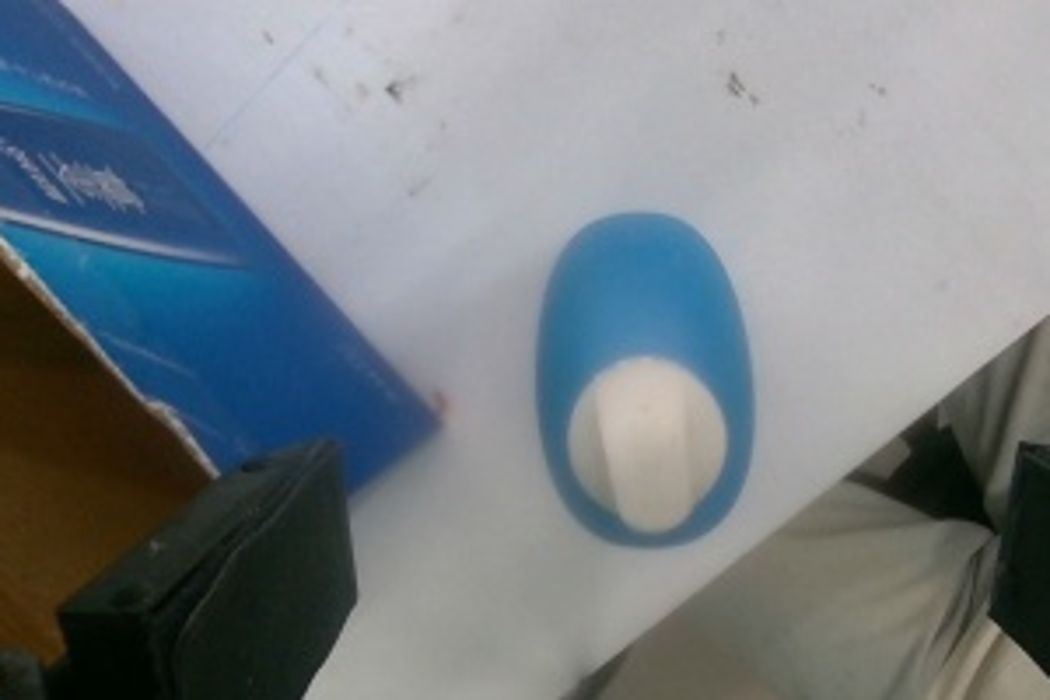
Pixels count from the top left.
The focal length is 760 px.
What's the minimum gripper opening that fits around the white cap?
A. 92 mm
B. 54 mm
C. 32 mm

C

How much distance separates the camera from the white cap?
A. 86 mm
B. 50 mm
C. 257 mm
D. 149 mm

D

